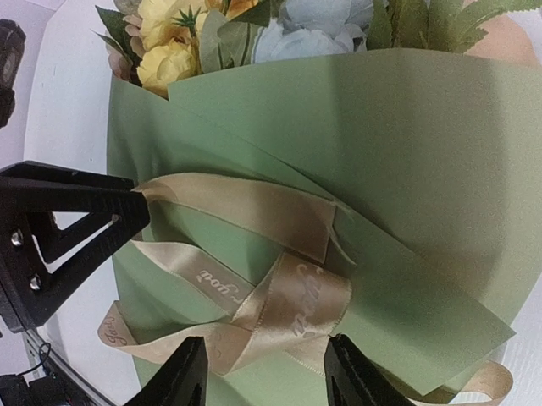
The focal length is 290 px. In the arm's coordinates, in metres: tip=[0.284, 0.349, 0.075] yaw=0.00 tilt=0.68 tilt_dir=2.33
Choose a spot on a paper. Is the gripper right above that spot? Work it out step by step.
Paper: pixel (406, 169)
Going straight down, the gripper lands at: (276, 344)
Gap right in the image: about 0.042 m
Gap up in the image: about 0.060 m
Image right, in the arm's axes = (cos(yaw), sin(yaw)) = (cos(0.00), sin(0.00)) = (1.000, 0.000)
Image up, in the arm's axes = (-sin(yaw), cos(yaw)) = (0.000, 1.000)
Move = gap right * image right + gap up * image up = 0.042 * (1.000, 0.000) + 0.060 * (0.000, 1.000) = (0.042, 0.060) m
Target = tip + move = (0.284, 0.349) + (0.042, 0.060) = (0.326, 0.409) m
Distance to move = sqrt(0.042^2 + 0.060^2) = 0.073 m
Lined up (within 0.02 m)? 0.073 >= 0.02, so no
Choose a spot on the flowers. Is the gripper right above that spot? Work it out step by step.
Flowers: pixel (182, 34)
Going straight down, the gripper lands at: (276, 344)
Gap right in the image: about -0.083 m
Gap up in the image: about 0.165 m
Image right, in the arm's axes = (cos(yaw), sin(yaw)) = (cos(0.00), sin(0.00)) = (1.000, 0.000)
Image up, in the arm's axes = (-sin(yaw), cos(yaw)) = (0.000, 1.000)
Move = gap right * image right + gap up * image up = -0.083 * (1.000, 0.000) + 0.165 * (0.000, 1.000) = (-0.083, 0.165) m
Target = tip + move = (0.284, 0.349) + (-0.083, 0.165) = (0.201, 0.514) m
Distance to move = sqrt((-0.083)^2 + 0.165^2) = 0.185 m
Lined up (within 0.02 m)? 0.185 >= 0.02, so no
